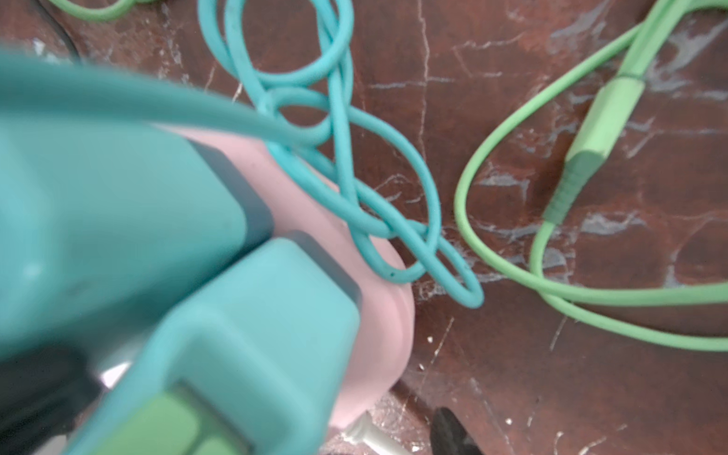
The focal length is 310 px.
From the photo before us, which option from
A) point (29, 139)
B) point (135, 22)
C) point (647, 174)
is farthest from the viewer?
point (135, 22)

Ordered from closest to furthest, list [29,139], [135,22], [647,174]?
[29,139]
[647,174]
[135,22]

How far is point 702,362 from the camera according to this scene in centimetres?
10.6

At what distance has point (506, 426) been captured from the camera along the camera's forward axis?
0.384ft

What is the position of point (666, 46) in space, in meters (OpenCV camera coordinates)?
(0.092, -0.051, 0.101)

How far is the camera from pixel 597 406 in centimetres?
11.2

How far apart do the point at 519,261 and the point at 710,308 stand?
60 millimetres

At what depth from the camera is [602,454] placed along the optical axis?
0.113 meters

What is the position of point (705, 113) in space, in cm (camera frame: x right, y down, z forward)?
(10.4, -3.2, 10.1)

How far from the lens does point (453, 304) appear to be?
11.6 cm

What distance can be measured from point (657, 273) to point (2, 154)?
15.4 cm

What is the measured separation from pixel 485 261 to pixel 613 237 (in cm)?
4.1

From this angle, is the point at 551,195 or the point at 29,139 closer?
the point at 29,139

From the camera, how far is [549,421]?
11.5cm

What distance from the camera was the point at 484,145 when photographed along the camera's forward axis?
0.109 m

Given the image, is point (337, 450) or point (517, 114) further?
point (337, 450)

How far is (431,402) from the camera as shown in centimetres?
12.1

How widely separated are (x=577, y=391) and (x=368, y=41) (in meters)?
0.138

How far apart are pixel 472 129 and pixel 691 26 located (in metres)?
0.066

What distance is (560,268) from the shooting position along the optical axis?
110 millimetres

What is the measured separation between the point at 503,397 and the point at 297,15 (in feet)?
0.496

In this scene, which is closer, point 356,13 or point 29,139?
point 29,139

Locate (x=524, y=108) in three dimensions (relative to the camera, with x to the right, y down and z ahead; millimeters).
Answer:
(52, -36, 106)
